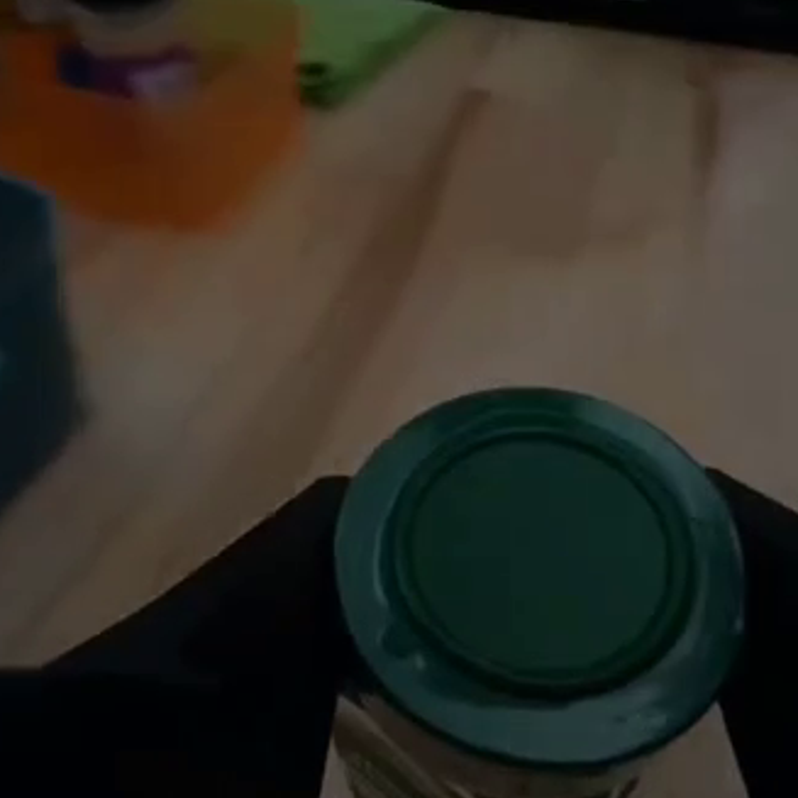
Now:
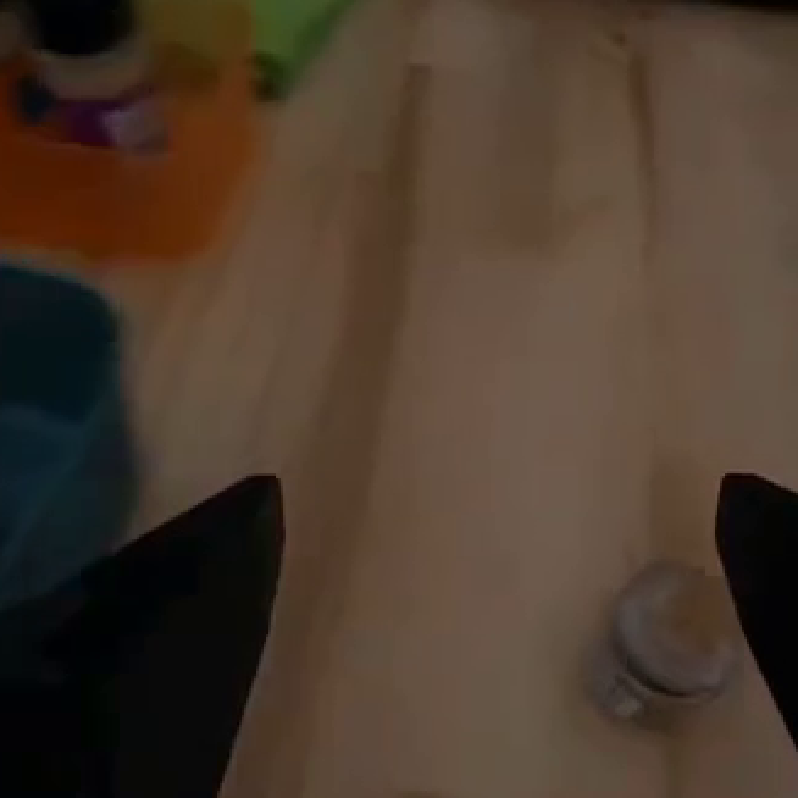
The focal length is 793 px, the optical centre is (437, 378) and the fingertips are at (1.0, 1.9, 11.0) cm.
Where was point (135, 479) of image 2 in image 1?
[68, 429]
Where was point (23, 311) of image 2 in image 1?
out of view
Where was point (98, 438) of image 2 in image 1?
out of view
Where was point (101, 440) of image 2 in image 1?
[1, 316]
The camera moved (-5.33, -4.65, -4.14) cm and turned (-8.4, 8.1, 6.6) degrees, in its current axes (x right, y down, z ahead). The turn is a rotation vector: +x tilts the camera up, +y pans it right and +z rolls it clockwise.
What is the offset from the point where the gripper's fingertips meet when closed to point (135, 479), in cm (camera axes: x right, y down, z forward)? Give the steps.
Same point in image 1: (68, 429)
Lens distortion: small
Without the rotation = (68, 429) rotated by (8.4, -8.1, -6.6) degrees = (-75, 364)
Parallax in x = -75 - 135 = -210 px
Pixels from centre = -75 - 437 = -512 px
Depth = (focal length * move right - pixels from centre * move ahead) / parallax = (793 * (-5.33) - (-512) * (-4.14)) / (-210) = (-4226.69 - 2119.68) / (-210) = -6346.37 / (-210) = 30.2 cm
Right of the camera = (x - centre x) * depth / focal length = (135 - 437) * 30.2 / 793 = -11.5 cm
Down from the camera = (y - centre y) * depth / focal length = (479 - 378) * 30.2 / 793 = 3.8 cm
From the fingertips = (right, down, depth) - fingertips = (-11.5, 3.8, 30.2) - (1.0, 1.9, 11.0) = (-12.5, 1.9, 19.2) cm
Between the fingers? no
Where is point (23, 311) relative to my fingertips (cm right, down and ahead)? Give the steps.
Same point in image 1: out of view, so can't triangulate
Depth by eye: about 27.6 cm
Right of the camera = (x - centre x) * depth / focal length = (23 - 437) * 27.6 / 793 = -14.4 cm
Down from the camera = (y - centre y) * depth / focal length = (311 - 378) * 27.6 / 793 = -2.3 cm
From the fingertips = (right, down, depth) - fingertips = (-14.4, -2.3, 27.6) - (1.0, 1.9, 11.0) = (-15.4, -4.2, 16.6) cm
Between the fingers? no
